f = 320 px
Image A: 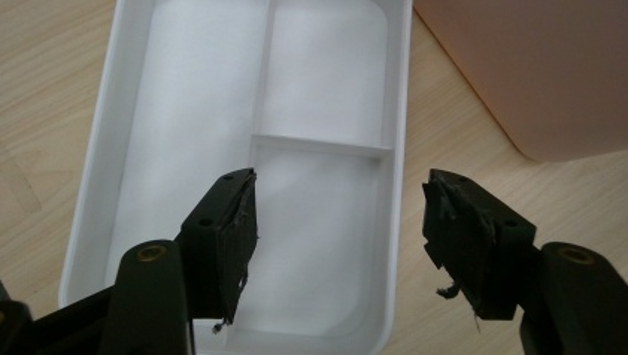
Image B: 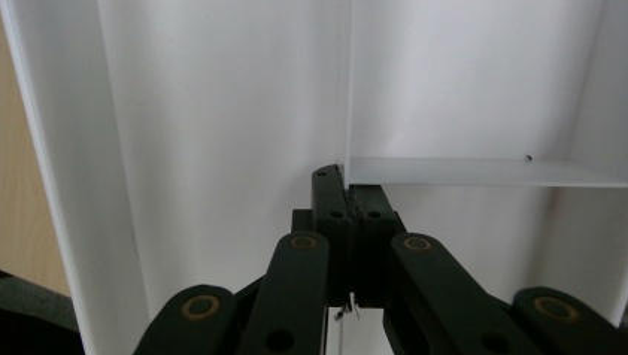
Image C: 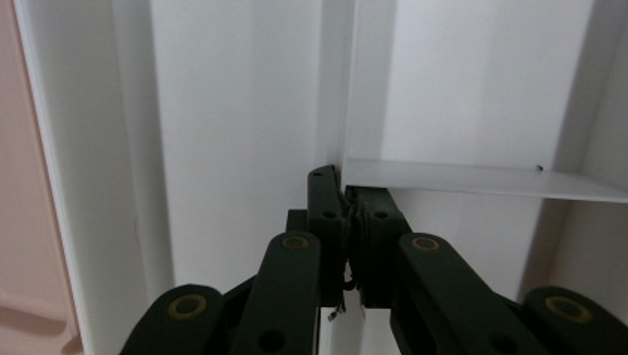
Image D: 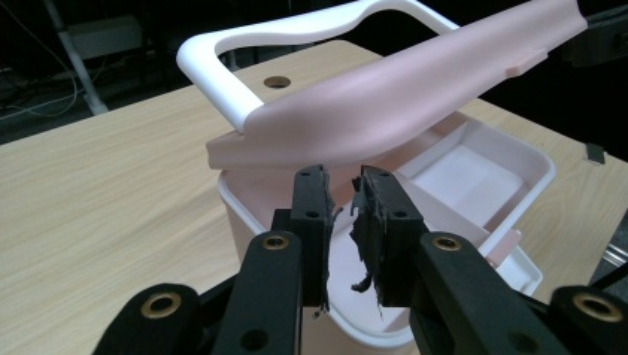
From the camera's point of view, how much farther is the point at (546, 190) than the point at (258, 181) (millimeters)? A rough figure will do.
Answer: About 176 millimeters further away.
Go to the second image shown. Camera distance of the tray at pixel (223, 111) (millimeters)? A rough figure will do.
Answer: 164 millimeters, roughly.
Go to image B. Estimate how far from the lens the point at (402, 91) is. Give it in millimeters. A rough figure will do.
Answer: About 152 millimeters.
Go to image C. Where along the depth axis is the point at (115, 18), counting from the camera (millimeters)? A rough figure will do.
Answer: About 151 millimeters.
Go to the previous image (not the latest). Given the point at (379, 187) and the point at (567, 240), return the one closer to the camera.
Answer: It's the point at (379, 187).
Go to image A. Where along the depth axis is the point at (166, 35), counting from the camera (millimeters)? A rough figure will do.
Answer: That's 196 millimeters.
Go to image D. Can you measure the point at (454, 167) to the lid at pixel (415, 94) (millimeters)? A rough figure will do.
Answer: About 160 millimeters apart.
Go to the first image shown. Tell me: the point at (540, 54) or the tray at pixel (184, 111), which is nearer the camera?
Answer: the point at (540, 54)
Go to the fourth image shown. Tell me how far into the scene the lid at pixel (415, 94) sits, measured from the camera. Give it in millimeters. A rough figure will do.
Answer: It's 135 millimeters away.
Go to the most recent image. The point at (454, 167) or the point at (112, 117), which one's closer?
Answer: I'd say the point at (454, 167).
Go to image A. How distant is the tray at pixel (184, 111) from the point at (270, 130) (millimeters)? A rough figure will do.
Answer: The distance is about 52 millimeters.
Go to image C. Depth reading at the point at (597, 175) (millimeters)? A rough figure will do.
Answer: 135 millimeters from the camera.
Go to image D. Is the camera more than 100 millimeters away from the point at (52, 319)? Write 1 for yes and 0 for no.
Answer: 1
